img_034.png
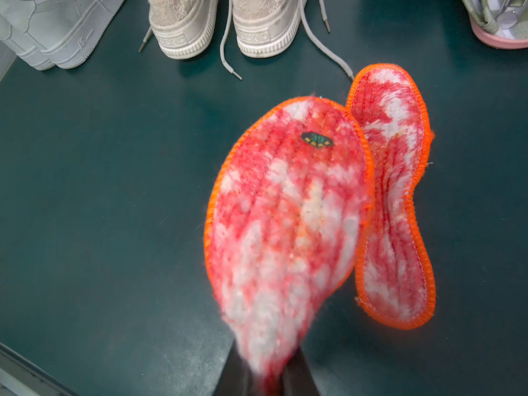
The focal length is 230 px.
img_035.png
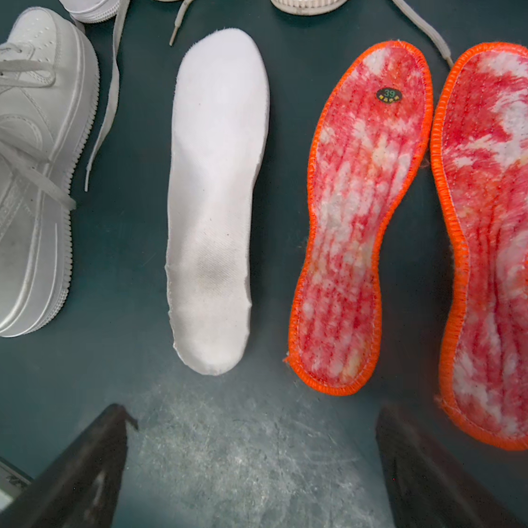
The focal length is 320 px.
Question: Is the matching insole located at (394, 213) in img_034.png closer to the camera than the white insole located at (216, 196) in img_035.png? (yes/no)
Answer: yes

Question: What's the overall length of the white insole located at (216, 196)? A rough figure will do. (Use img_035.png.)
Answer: 26 centimeters

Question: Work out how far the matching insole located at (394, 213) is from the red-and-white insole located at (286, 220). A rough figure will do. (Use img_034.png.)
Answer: 16 centimeters

